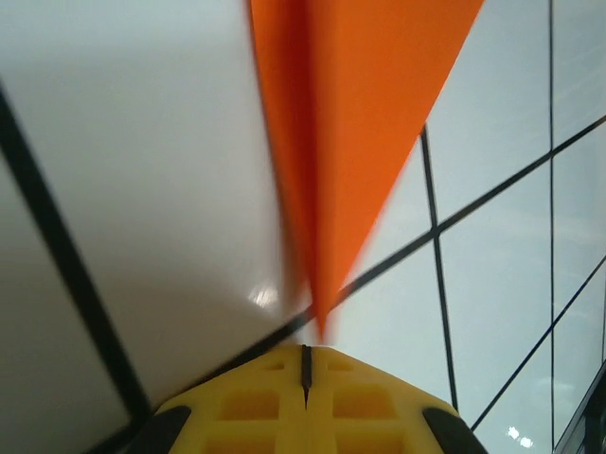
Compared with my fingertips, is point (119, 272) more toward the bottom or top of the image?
Top.
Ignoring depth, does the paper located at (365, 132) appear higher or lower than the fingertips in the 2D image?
Higher.
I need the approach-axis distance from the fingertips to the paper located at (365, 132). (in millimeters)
27 millimeters.
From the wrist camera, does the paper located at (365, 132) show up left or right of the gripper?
Right.
